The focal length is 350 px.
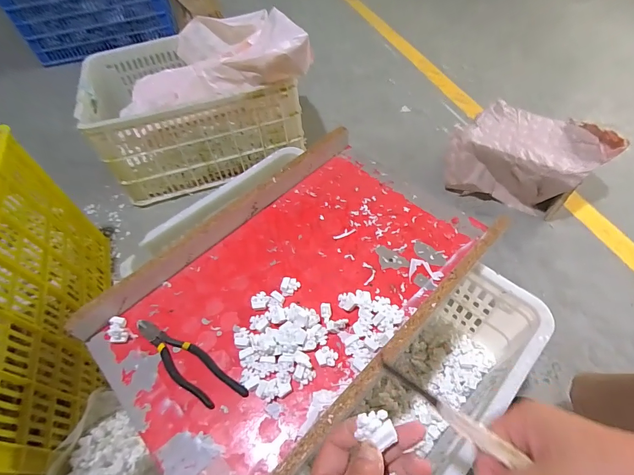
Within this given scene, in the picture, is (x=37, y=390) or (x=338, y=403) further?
(x=37, y=390)

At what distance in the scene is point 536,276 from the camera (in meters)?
0.884

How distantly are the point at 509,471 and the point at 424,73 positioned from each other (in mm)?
1456

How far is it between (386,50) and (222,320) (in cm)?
145.7

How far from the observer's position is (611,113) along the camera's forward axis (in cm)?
130.1

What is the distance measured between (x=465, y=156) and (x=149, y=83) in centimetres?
95.3

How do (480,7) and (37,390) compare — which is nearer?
(37,390)

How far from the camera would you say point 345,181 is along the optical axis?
2.301ft

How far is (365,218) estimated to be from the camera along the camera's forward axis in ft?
2.115

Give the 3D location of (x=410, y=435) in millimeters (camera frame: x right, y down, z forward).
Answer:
(70, 147, 263)

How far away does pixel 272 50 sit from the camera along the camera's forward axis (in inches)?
34.04

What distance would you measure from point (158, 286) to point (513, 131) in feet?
3.153

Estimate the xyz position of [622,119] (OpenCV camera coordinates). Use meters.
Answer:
(1.101, -0.427, 1.274)

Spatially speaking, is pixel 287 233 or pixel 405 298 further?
pixel 287 233

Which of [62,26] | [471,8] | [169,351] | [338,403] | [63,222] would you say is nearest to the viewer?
[338,403]

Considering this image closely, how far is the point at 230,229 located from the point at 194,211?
0.356 ft

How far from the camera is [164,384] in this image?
0.494 meters

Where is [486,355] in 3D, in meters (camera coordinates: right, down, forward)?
(0.323, 0.224, 0.673)

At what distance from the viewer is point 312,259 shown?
1.970 feet

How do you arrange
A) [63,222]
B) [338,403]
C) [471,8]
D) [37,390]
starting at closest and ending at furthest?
[338,403] → [37,390] → [63,222] → [471,8]

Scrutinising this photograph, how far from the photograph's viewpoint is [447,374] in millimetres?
684

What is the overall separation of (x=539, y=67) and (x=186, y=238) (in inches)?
64.32

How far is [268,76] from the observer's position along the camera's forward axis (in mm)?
916
